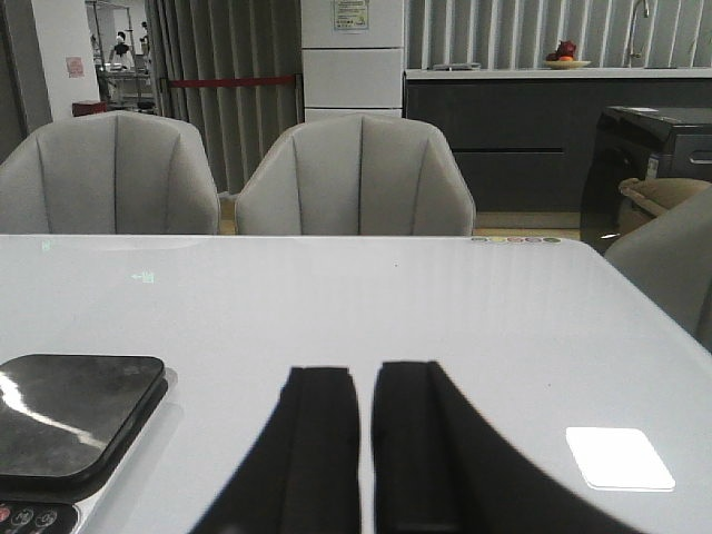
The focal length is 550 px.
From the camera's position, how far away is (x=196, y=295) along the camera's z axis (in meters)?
0.680

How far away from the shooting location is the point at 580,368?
0.512 m

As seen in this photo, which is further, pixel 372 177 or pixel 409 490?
pixel 372 177

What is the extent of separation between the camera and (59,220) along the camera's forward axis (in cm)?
116.2

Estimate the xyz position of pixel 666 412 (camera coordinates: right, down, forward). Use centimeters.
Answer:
(25.5, 12.8, 44.9)

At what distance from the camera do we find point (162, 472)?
15.20 inches

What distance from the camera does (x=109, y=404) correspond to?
0.399 metres

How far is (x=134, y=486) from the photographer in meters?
0.373

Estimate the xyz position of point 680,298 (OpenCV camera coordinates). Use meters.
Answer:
(0.439, 0.060, 0.741)

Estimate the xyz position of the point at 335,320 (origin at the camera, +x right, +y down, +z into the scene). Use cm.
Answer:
(-1.9, 7.5, 61.0)

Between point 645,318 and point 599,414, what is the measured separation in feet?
0.687

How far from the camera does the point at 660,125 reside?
5.434ft

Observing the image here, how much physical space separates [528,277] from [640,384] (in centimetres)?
24.8

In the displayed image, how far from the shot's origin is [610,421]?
43.9cm

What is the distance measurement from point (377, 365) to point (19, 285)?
0.503 m

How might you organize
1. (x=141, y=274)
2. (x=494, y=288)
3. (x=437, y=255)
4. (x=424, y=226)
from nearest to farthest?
1. (x=494, y=288)
2. (x=141, y=274)
3. (x=437, y=255)
4. (x=424, y=226)

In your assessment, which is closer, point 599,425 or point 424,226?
point 599,425

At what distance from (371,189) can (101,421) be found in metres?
0.849

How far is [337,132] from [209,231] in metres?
0.343

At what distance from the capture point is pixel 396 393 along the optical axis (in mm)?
117

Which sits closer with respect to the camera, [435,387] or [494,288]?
[435,387]

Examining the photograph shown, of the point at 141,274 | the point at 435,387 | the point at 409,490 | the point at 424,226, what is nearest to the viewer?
the point at 409,490

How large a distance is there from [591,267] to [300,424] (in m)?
0.732
